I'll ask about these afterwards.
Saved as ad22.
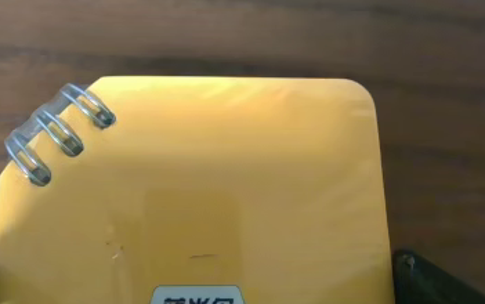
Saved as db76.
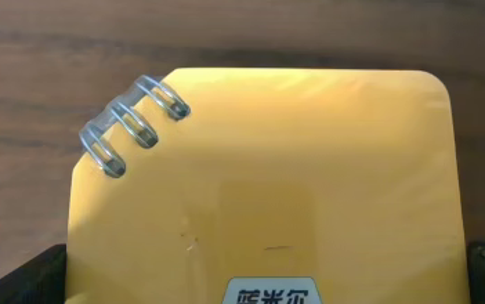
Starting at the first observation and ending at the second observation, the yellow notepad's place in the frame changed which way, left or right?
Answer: right
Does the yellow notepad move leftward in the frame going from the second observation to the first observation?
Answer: yes
